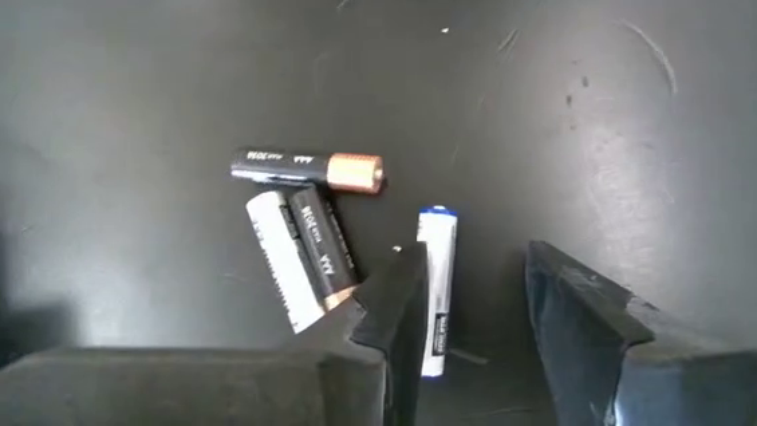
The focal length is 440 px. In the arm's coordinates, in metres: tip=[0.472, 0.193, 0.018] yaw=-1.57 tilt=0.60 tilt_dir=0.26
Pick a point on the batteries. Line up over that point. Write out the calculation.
Batteries: at (320, 233)
Spot straight below the gripper: (476, 263)
Offset right in the image ~ -0.038 m
Offset up in the image ~ 0.007 m
Image right, in the arm's axes = (cos(yaw), sin(yaw)) = (cos(-1.57), sin(-1.57)) = (0.001, -1.000)
Image up, in the arm's axes = (-sin(yaw), cos(yaw)) = (1.000, 0.001)
Move = offset right * image right + offset up * image up = -0.038 * (0.001, -1.000) + 0.007 * (1.000, 0.001) = (0.007, 0.038) m
New position = tip + move = (0.472, 0.193) + (0.007, 0.038) = (0.479, 0.231) m
Length of the move = sqrt(0.007**2 + 0.038**2) = 0.039 m
Lined up to begin with (within 0.02 m)? 0.039 >= 0.02, so no
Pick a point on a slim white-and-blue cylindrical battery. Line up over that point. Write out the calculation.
Slim white-and-blue cylindrical battery: at (437, 284)
Spot straight below the gripper: (476, 263)
Offset right in the image ~ -0.009 m
Offset up in the image ~ -0.006 m
Image right, in the arm's axes = (cos(yaw), sin(yaw)) = (cos(-1.57), sin(-1.57)) = (0.001, -1.000)
Image up, in the arm's axes = (-sin(yaw), cos(yaw)) = (1.000, 0.001)
Move = offset right * image right + offset up * image up = -0.009 * (0.001, -1.000) + (-0.006) * (1.000, 0.001) = (-0.006, 0.009) m
New position = tip + move = (0.472, 0.193) + (-0.006, 0.009) = (0.466, 0.202) m
Length of the move = sqrt((-0.006)**2 + 0.009**2) = 0.011 m
Lined up to begin with (within 0.02 m)? 0.011 < 0.02, so yes
